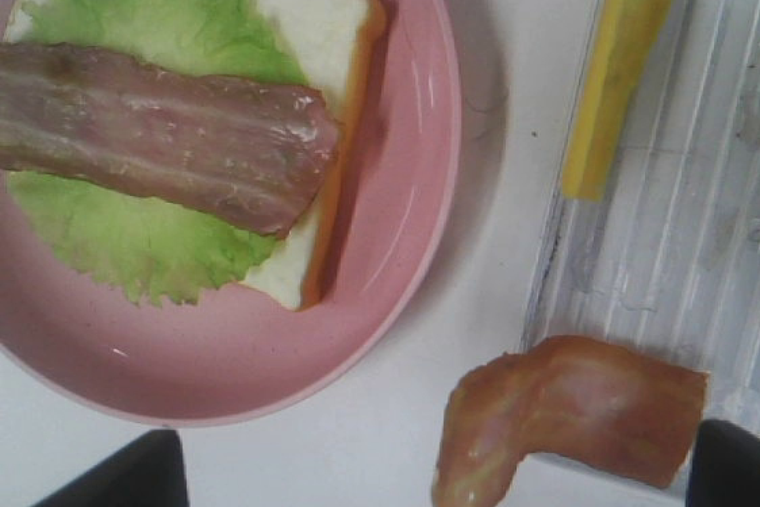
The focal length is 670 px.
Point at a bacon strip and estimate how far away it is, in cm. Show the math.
Pixel: (238, 150)
Edge pixels: (149, 195), (172, 73)
Size in the image = √((172 - 149)² + (195 - 73)²) = 124 px
True size ≈ 4.1 cm
Distance from the camera = focal length · true size / size in the image = 670 · 4.1 / 124 = 22.2 cm
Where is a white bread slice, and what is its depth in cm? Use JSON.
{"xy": [329, 33], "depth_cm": 22.1}
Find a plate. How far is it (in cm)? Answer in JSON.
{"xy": [223, 360], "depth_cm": 25.4}
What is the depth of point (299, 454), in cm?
26.5
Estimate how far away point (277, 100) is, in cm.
21.9
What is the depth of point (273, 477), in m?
0.269
